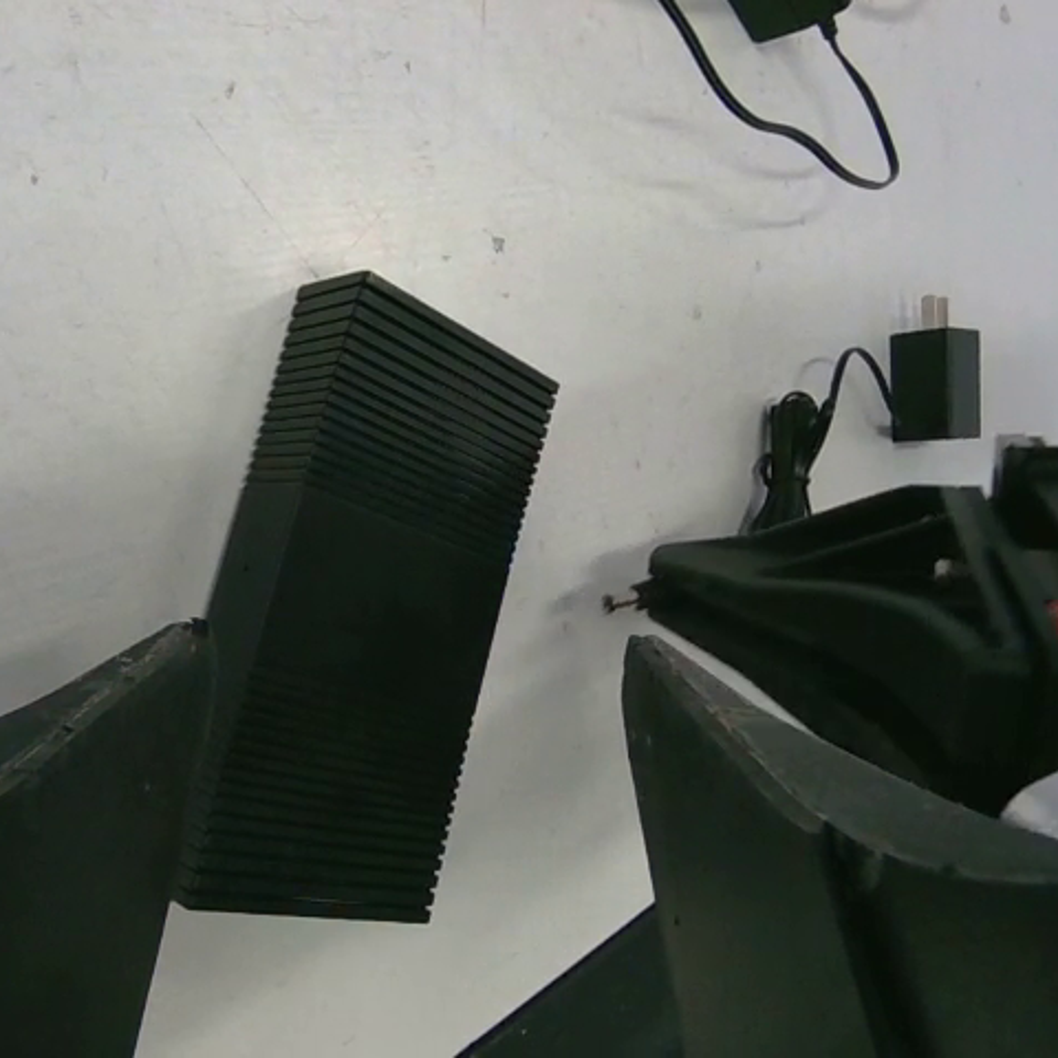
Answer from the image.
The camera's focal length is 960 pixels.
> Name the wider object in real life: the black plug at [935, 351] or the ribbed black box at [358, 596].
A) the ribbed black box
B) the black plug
A
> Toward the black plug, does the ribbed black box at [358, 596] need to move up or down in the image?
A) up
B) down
A
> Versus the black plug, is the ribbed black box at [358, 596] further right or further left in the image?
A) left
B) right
A
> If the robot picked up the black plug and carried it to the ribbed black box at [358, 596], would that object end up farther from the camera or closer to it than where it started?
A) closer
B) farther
A
